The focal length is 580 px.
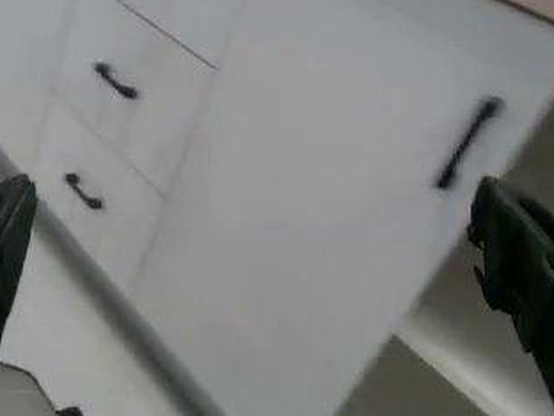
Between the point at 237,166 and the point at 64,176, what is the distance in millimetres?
421

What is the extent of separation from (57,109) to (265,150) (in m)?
0.501

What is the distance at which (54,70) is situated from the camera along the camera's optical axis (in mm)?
1038

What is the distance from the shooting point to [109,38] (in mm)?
927

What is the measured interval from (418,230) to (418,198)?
3.5cm

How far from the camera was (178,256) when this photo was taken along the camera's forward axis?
887 mm

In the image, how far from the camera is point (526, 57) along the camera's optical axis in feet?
1.813

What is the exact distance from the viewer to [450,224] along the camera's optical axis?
617 mm

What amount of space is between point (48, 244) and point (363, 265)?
2.421 feet

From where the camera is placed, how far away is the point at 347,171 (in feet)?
2.248

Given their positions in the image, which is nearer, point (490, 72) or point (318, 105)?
point (490, 72)

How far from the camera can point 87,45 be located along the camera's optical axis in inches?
38.07

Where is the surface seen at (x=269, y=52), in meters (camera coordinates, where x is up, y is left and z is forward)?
(0.195, 0.012, 0.732)

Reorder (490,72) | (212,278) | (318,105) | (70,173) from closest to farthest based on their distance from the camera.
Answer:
(490,72) → (318,105) → (212,278) → (70,173)

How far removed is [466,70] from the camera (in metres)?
0.587

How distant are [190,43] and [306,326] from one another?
1.379ft

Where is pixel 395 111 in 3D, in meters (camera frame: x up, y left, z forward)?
(0.104, -0.124, 0.640)

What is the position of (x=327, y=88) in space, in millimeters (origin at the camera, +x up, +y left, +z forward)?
(140, -57, 687)

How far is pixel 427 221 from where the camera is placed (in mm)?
633

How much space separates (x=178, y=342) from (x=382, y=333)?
367 mm

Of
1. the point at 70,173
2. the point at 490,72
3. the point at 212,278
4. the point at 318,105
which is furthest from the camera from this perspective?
the point at 70,173

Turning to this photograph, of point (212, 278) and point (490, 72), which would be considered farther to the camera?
point (212, 278)
